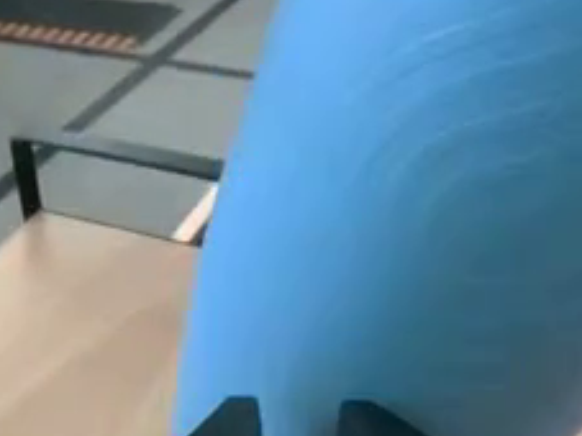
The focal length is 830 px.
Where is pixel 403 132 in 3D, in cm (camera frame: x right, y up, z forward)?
(1.3, 1.0, 9.9)

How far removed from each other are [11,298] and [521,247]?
7.51 inches

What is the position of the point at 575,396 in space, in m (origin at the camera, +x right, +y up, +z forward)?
(0.038, -0.024, 0.114)

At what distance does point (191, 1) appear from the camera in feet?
11.505

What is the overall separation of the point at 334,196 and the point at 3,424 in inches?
5.56

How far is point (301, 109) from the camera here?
10.9 cm

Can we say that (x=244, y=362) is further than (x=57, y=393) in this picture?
No

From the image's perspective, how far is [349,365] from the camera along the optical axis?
4.35 inches

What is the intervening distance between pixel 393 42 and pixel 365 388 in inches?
1.76

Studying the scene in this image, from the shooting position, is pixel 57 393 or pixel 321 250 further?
pixel 57 393

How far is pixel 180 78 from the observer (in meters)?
2.839

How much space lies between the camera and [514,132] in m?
0.094

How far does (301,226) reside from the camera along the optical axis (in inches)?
4.33

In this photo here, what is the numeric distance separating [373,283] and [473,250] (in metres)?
0.013

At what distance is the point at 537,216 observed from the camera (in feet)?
0.319

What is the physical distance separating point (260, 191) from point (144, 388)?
0.123 m

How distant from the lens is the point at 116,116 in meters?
2.573

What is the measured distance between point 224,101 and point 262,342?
2607mm

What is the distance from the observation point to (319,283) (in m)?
0.109

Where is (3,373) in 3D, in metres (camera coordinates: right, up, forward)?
(-0.080, -0.043, 0.223)
